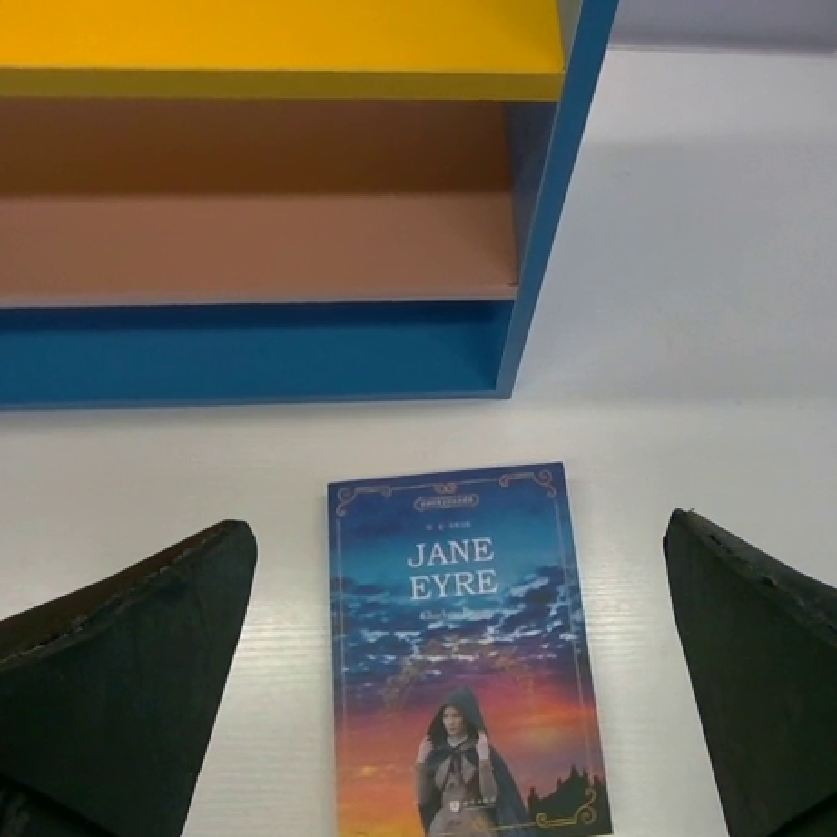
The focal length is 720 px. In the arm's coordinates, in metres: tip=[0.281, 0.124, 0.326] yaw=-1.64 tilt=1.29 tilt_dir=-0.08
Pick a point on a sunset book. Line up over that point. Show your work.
Sunset book: pixel (465, 703)
Spot straight below the gripper: (449, 672)
Error right in the image ≈ 0.009 m
Error up in the image ≈ -0.016 m
Image right, in the arm's axes = (cos(yaw), sin(yaw)) = (cos(-1.64), sin(-1.64)) = (-0.069, -0.998)
Image up, in the arm's axes = (-sin(yaw), cos(yaw)) = (0.998, -0.069)
Move = error right × image right + error up × image up = 0.009 × (-0.069, -0.998) + (-0.016) × (0.998, -0.069) = (-0.017, -0.008) m
New position = tip + move = (0.281, 0.124) + (-0.017, -0.008) = (0.264, 0.116) m
Length of the move = √((-0.017)² + (-0.008)²) = 0.019 m
Lined up before the move (within 0.02 m)? 0.019 < 0.02, so yes
